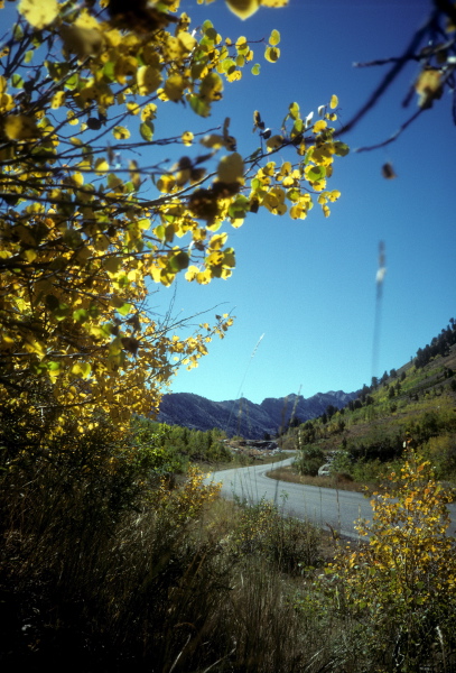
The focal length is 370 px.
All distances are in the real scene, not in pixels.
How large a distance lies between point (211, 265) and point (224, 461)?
16.0 ft

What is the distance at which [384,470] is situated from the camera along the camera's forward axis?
57.3ft

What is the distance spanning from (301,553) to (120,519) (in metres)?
4.00

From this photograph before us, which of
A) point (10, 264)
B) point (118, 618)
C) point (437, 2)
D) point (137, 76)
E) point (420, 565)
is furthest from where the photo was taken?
point (420, 565)

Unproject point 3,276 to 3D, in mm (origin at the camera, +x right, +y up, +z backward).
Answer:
(-978, 262, -1594)

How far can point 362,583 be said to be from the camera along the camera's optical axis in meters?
3.06

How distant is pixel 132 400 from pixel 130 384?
0.16 metres

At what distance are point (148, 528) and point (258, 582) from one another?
0.91 metres

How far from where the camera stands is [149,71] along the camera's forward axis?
98 centimetres

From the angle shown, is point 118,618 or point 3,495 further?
point 3,495

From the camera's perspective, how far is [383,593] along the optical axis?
2.58m

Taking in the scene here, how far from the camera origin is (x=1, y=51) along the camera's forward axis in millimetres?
1696

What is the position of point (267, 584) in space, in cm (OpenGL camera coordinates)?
(25, -161, -237)

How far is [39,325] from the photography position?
1.46m

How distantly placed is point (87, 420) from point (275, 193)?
2.65 metres

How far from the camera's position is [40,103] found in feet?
4.05

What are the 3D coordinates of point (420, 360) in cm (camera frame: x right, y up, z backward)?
(3730, -466, -7069)

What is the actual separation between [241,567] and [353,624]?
2.86 feet

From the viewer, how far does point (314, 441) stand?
110 ft

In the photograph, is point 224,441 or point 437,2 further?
point 224,441

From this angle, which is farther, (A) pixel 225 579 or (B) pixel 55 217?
(A) pixel 225 579

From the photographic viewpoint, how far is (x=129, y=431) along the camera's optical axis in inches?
195

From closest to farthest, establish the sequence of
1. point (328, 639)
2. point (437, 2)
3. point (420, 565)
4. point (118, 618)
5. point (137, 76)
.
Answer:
point (437, 2) → point (137, 76) → point (118, 618) → point (328, 639) → point (420, 565)
